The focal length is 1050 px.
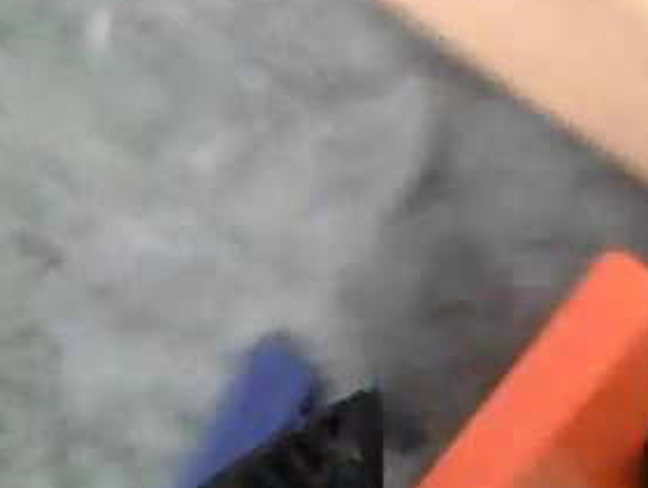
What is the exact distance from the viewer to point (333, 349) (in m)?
0.120

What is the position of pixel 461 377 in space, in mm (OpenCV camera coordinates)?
(16, 15, 119)

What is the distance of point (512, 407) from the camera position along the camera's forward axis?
0.105 meters

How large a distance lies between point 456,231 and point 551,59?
0.024 m

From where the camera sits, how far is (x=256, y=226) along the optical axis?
0.363ft

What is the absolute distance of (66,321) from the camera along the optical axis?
0.401ft

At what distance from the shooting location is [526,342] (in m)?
0.116

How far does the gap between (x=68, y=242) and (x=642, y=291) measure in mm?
61

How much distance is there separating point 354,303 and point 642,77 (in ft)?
0.133

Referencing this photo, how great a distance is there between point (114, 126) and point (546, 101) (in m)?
0.044

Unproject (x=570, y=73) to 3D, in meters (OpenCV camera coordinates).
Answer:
(0.022, -0.016, 0.094)

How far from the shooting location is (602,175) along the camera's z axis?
10.6 centimetres

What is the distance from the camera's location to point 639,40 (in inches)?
3.64

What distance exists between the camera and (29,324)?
12.3 cm

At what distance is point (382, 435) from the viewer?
0.377ft

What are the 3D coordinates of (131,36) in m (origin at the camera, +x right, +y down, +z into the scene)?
(-0.019, -0.020, 0.106)

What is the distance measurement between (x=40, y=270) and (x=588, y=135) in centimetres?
6.1
